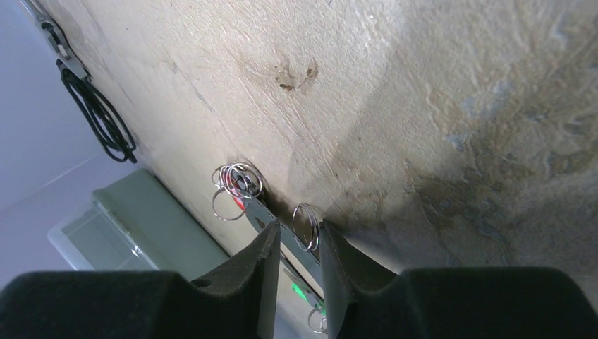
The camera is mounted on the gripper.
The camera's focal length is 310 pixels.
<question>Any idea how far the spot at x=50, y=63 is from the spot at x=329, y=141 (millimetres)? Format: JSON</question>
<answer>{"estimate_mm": 703}</answer>
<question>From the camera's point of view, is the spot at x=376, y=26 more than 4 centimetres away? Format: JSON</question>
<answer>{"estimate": true}</answer>
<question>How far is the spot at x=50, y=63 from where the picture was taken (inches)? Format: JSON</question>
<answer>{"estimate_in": 22.4}</answer>
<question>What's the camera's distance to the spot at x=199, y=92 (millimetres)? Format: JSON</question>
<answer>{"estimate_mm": 155}</answer>
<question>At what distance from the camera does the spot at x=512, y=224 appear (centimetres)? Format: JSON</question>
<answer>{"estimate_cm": 7.1}</answer>
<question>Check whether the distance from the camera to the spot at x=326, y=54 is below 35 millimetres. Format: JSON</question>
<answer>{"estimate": false}</answer>
